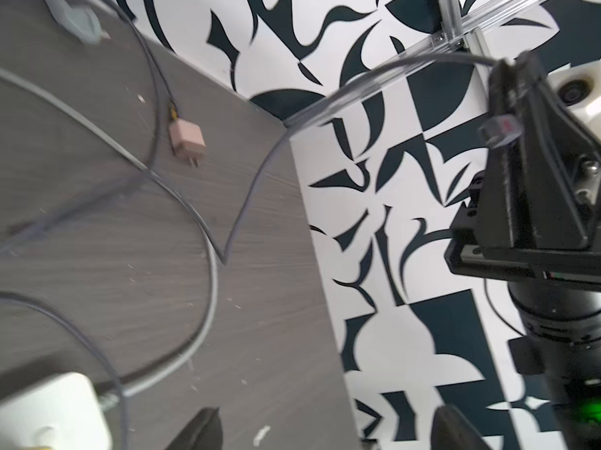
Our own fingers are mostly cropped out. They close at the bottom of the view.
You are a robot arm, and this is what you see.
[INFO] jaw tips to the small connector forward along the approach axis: 3 inches
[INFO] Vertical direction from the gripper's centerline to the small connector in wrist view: Up
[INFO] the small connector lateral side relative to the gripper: Right
